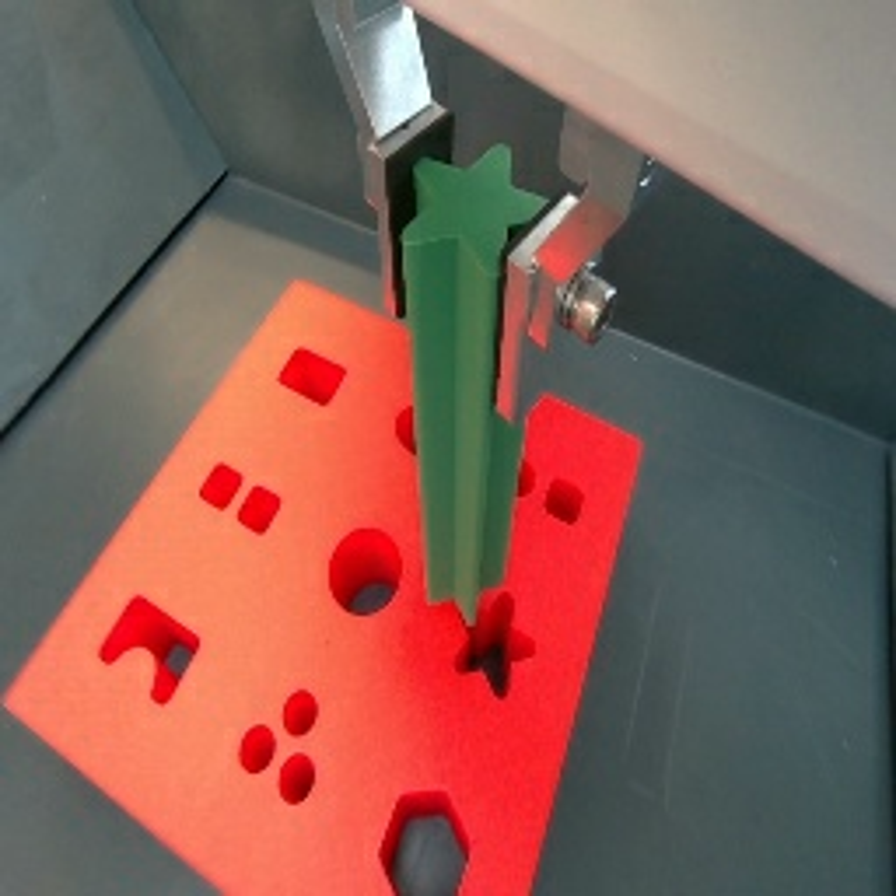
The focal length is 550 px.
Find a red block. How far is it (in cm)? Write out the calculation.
Pixel: (232, 670)
Edge pixels: (126, 520), (569, 730)
Size in the image = sqrt((569 - 126)**2 + (730 - 520)**2) = 490 px
Real size ~ 22.8 cm
Distance from the camera = focal length * real size / size in the image = 550 * 22.8 / 490 = 25.6 cm
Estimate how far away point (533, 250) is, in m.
0.11
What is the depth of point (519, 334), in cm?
11.9
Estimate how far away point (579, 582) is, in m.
0.26
